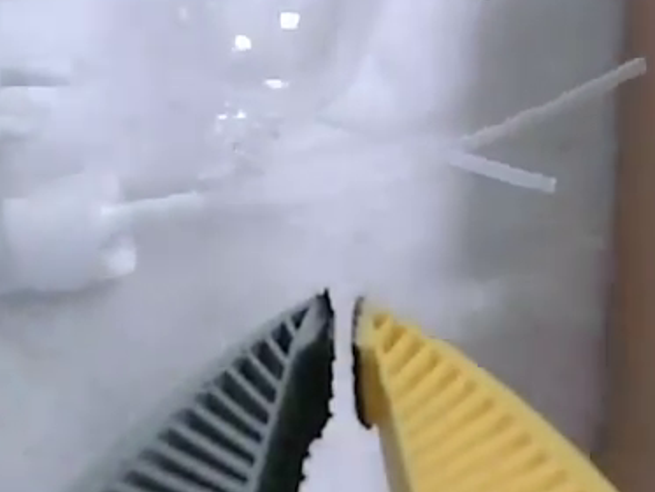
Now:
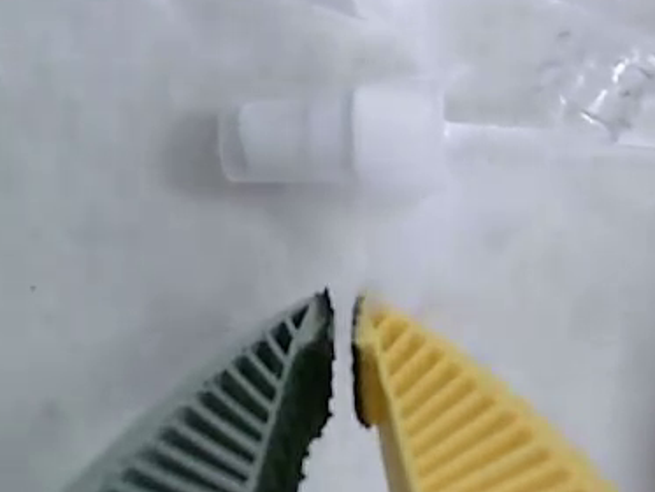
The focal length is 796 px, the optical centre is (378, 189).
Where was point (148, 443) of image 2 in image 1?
on the gripper
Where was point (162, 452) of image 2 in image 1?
on the gripper
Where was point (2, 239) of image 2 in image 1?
out of view
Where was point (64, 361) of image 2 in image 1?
out of view
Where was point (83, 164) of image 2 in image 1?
out of view
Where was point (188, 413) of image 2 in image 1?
on the gripper
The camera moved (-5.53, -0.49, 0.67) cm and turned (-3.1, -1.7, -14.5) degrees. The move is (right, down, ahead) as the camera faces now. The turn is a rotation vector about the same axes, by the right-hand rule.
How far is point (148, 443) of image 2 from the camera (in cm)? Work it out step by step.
Same point in image 1: it moves with the camera, so can't triangulate
Estimated depth: about 9.7 cm
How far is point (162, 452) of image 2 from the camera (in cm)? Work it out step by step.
Same point in image 1: it moves with the camera, so can't triangulate
Estimated depth: about 9.6 cm
